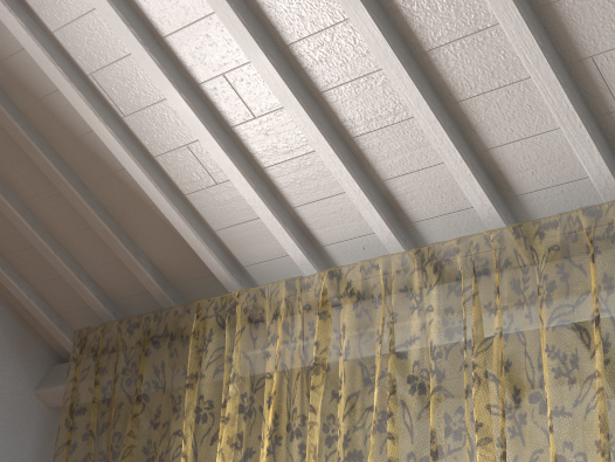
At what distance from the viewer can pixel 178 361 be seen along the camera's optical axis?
14390 millimetres

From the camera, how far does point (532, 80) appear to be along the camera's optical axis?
321 cm

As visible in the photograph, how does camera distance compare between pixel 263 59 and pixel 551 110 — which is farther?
pixel 263 59

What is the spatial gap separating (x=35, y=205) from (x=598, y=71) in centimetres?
260

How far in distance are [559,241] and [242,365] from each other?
4767 millimetres

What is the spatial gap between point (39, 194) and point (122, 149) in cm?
71

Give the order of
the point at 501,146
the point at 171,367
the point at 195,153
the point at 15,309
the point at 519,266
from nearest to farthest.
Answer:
1. the point at 501,146
2. the point at 195,153
3. the point at 15,309
4. the point at 519,266
5. the point at 171,367

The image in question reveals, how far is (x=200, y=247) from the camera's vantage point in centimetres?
427

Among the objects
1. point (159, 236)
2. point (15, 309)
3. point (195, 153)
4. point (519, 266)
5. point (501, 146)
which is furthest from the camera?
point (519, 266)

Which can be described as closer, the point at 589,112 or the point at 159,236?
the point at 589,112

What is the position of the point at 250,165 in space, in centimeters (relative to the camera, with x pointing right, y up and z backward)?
(-21, 25, -392)

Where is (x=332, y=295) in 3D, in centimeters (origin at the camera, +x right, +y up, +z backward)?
(32, -84, -1343)

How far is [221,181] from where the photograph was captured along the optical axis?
405 centimetres

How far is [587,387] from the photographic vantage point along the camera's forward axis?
10928 millimetres

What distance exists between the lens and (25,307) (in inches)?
202

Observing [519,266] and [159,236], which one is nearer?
[159,236]

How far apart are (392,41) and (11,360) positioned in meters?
2.94

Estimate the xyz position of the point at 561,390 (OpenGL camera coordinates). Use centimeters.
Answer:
(281, -176, -1148)

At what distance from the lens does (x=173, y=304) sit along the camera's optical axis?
463cm

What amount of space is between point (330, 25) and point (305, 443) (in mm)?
10739

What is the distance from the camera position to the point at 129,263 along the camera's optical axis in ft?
14.9

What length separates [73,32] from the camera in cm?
380

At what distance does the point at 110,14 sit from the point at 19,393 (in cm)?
241
